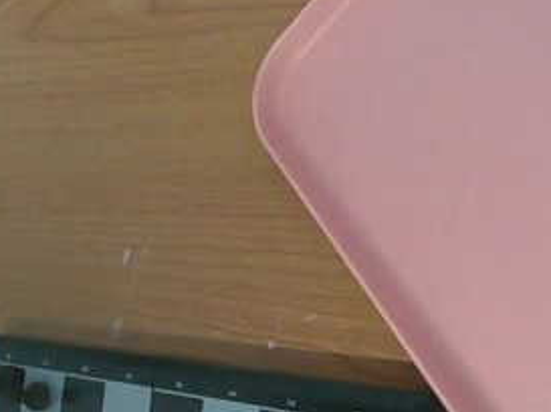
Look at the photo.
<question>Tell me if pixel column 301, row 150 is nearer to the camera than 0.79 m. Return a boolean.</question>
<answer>True</answer>
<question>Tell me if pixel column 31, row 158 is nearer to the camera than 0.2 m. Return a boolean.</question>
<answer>False</answer>
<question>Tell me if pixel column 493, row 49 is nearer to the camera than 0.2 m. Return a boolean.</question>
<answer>False</answer>
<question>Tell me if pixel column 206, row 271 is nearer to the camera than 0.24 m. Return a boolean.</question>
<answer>False</answer>
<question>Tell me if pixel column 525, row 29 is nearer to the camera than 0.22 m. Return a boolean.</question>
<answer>False</answer>
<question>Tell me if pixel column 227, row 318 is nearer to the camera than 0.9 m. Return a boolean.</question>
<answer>True</answer>
